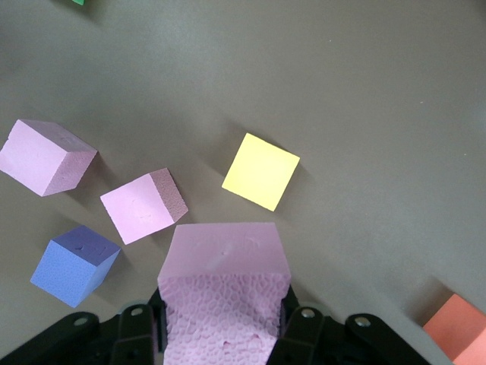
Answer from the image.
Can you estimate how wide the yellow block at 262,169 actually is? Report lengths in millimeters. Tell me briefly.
Side to side, the width of the yellow block at 262,169 is about 60mm.
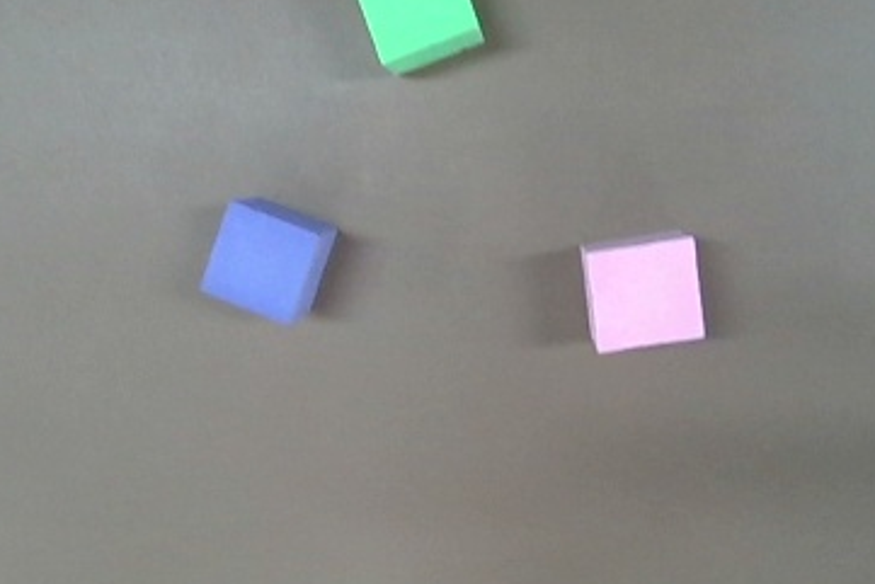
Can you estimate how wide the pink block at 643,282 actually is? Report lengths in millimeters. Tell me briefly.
Side to side, the width of the pink block at 643,282 is about 64mm.
